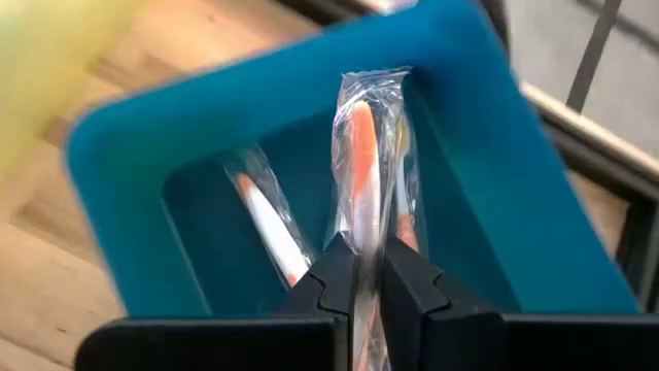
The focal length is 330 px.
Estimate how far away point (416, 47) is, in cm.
17.6
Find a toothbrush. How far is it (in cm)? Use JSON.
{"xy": [280, 242], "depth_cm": 17.4}
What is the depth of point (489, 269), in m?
0.196
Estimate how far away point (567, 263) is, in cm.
16.3
